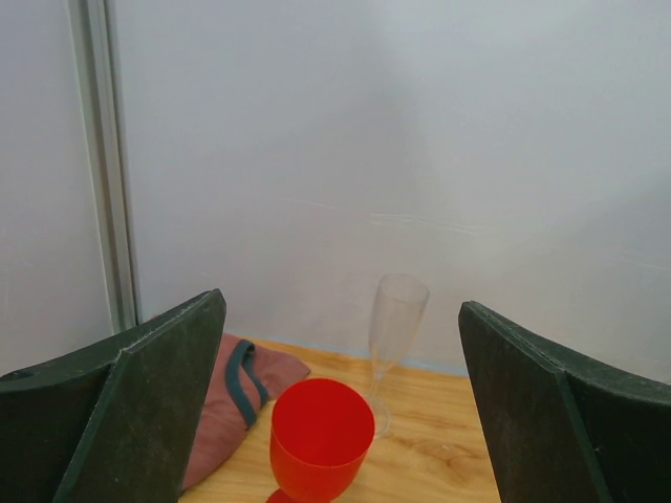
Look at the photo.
The spot at pixel 510,465 closer than the spot at pixel 316,75?
a) Yes b) No
-> a
What's the distance from my viewpoint to the spot at pixel 247,190?
a) 73 cm b) 102 cm c) 144 cm d) 52 cm
-> d
Which of the spot at pixel 68,340 or the spot at pixel 598,477 is the shorter distance from the camera?
a) the spot at pixel 598,477 b) the spot at pixel 68,340
-> a
Could you figure out which of the spot at pixel 158,106 and the spot at pixel 129,231 is farther away?
a) the spot at pixel 158,106 b) the spot at pixel 129,231
-> b
